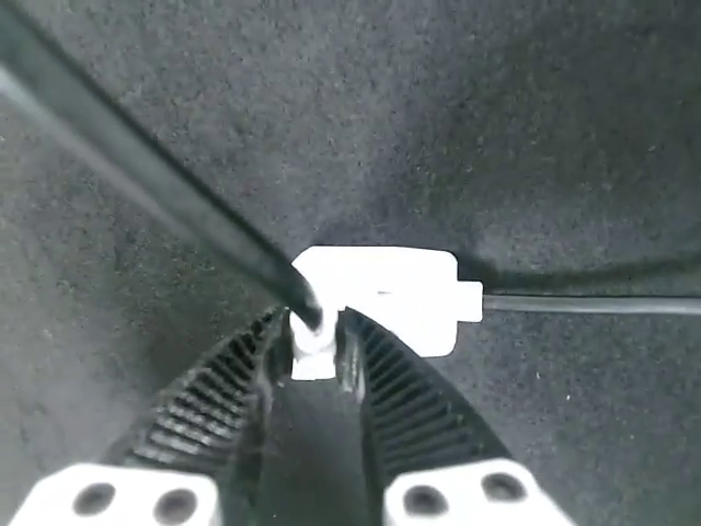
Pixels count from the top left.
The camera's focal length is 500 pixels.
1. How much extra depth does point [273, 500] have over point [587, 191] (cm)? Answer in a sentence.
The extra depth of point [273, 500] over point [587, 191] is 6.9 cm.
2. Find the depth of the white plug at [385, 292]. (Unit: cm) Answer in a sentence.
The white plug at [385, 292] sits 14.4 cm from the camera.
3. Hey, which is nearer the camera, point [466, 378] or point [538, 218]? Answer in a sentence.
For point [466, 378] versus point [538, 218], closer to the camera is point [538, 218].
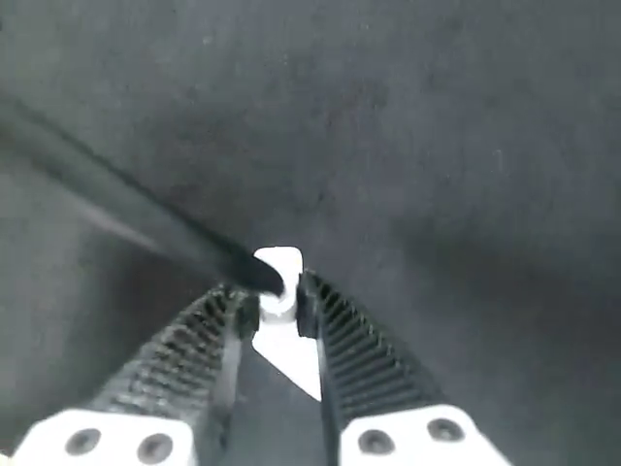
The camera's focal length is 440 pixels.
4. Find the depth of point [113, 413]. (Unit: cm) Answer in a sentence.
Point [113, 413] sits 7.8 cm from the camera.
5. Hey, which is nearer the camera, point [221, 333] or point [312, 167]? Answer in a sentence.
For point [221, 333] versus point [312, 167], closer to the camera is point [221, 333].
